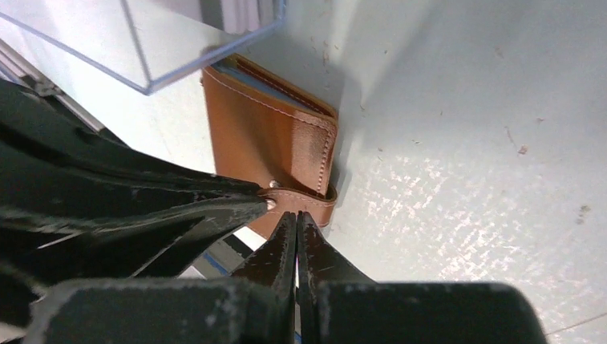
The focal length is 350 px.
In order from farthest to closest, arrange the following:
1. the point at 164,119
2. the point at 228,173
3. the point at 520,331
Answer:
the point at 164,119 > the point at 228,173 > the point at 520,331

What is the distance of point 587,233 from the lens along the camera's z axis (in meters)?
0.108

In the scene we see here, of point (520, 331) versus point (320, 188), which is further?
point (320, 188)

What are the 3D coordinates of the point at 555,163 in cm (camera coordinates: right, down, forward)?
(7.5, -0.2, 10.3)

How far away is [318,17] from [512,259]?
0.116 metres

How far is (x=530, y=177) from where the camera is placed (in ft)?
0.359

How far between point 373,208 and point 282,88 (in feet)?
0.228

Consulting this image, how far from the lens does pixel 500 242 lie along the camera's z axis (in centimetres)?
12.9

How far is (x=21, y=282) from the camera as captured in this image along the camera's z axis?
3.40 inches

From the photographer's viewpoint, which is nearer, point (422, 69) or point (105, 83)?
point (422, 69)

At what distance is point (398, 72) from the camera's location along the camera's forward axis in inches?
4.64

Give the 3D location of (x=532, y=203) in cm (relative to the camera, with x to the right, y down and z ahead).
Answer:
(7.5, 1.0, 11.4)

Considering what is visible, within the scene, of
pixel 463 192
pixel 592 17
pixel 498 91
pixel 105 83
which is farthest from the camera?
pixel 105 83

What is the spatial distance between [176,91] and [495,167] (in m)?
0.184

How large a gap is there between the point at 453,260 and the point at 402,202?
0.110 ft

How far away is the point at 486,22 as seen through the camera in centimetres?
9.4

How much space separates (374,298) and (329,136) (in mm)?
113

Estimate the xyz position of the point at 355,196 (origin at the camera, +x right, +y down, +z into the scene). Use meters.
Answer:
(0.025, 0.012, 0.166)

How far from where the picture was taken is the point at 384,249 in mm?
175

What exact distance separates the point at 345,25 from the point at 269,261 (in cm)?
8.4

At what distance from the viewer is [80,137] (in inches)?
4.21

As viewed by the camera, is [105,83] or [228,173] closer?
[228,173]

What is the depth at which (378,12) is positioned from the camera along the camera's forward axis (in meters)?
0.111
